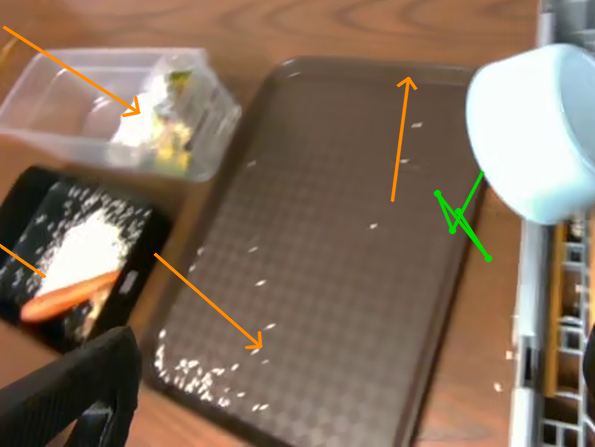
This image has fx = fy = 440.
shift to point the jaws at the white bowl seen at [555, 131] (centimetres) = right 11, up 1
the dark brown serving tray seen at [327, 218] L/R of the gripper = left
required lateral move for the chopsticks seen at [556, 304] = right
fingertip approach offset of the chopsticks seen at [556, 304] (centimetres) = 20
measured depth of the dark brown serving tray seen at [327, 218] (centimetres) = 45
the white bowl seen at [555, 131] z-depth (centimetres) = 24
